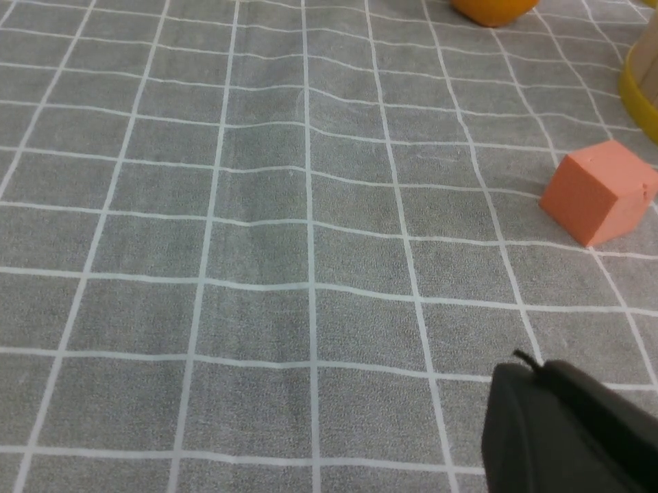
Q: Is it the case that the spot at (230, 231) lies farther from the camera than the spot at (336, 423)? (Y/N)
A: Y.
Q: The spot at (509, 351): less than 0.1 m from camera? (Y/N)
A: N.
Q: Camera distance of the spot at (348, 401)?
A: 0.236 m.
